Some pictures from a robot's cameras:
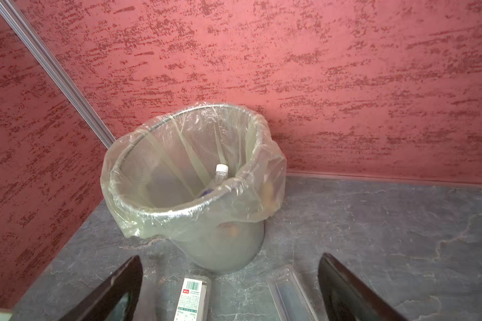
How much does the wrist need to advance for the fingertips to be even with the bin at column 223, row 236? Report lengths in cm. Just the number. 17
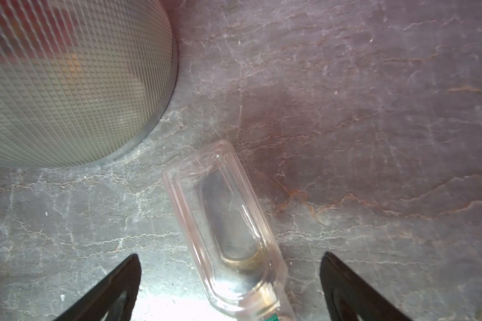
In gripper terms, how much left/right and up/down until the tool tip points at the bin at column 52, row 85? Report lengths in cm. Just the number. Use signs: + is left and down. [9, -8]
